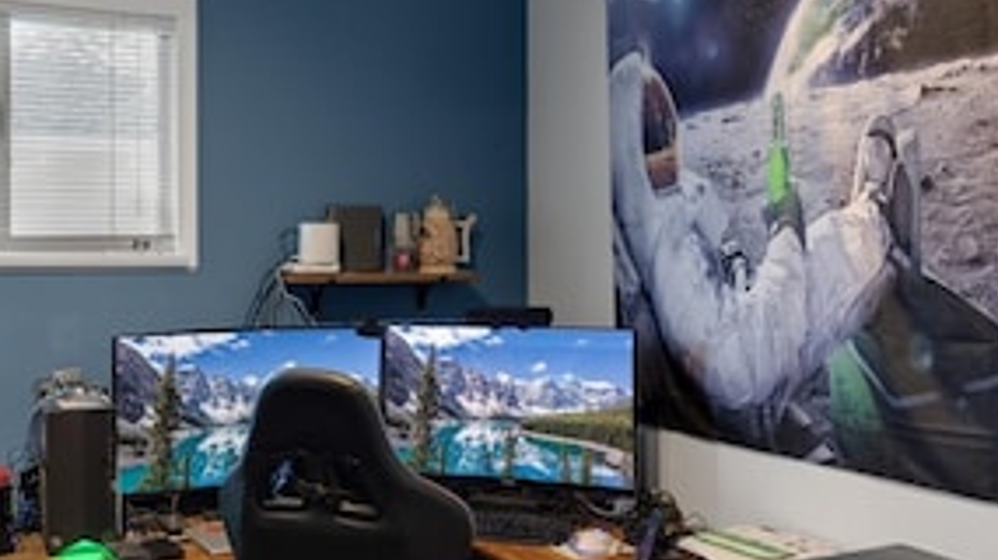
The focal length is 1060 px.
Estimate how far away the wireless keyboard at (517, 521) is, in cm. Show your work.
Edge pixels: (468, 506), (581, 519)
Real size ≈ 29.4 cm
Apparent size = √((581 - 468)² + (519 - 506)²) = 114 px
Depth = focal length × real size / apparent size = 1060 × 29.4 / 114 = 273.4 cm
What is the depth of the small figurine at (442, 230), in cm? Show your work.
Edge pixels: (438, 196), (437, 274)
Real size ≈ 25.4 cm
Apparent size = √((438 - 437)² + (274 - 196)²) = 78 px
Depth = focal length × real size / apparent size = 1060 × 25.4 / 78 = 345.2 cm
